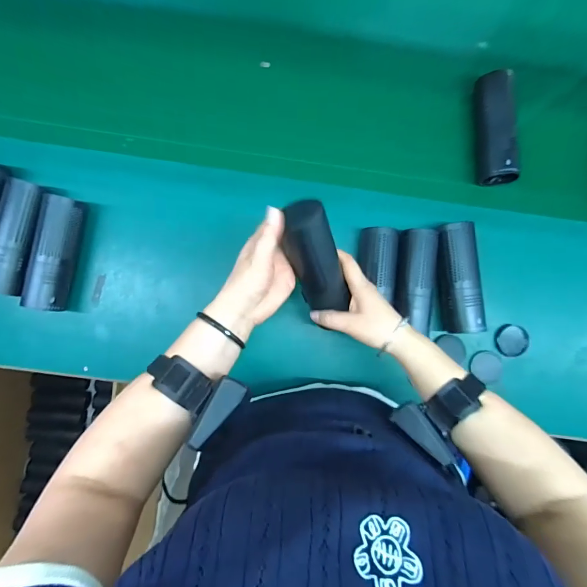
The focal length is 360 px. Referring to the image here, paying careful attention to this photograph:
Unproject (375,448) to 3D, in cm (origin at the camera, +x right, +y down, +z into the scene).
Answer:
(7.1, 13.5, 31.3)

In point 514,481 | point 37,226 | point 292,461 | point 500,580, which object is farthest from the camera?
point 37,226

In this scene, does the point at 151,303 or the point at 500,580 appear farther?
the point at 151,303

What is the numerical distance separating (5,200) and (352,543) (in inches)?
23.86

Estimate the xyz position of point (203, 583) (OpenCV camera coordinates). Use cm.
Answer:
(-4.2, 13.6, 16.9)

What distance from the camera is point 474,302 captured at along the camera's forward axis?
1.712 feet

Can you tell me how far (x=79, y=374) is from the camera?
0.552m

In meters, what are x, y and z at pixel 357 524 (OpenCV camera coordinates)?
(0.036, 0.129, 0.201)

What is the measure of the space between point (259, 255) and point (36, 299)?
36.2 cm

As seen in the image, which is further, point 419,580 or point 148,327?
point 148,327

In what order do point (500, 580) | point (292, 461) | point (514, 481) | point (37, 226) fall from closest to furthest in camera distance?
point (500, 580), point (292, 461), point (514, 481), point (37, 226)

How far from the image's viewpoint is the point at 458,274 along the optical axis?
0.526 m

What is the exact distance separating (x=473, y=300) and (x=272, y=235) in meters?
0.338

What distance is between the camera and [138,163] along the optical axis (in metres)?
0.570

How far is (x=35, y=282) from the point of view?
50.2 centimetres

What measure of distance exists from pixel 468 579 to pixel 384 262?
39.2cm

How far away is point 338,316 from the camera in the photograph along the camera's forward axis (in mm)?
426

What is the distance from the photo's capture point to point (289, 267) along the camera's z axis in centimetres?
41.1

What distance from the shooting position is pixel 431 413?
37.7 cm

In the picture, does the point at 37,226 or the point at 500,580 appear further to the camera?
the point at 37,226

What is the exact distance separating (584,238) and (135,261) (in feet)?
2.759

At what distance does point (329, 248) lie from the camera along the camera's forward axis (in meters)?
0.398

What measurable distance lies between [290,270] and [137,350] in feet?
0.977
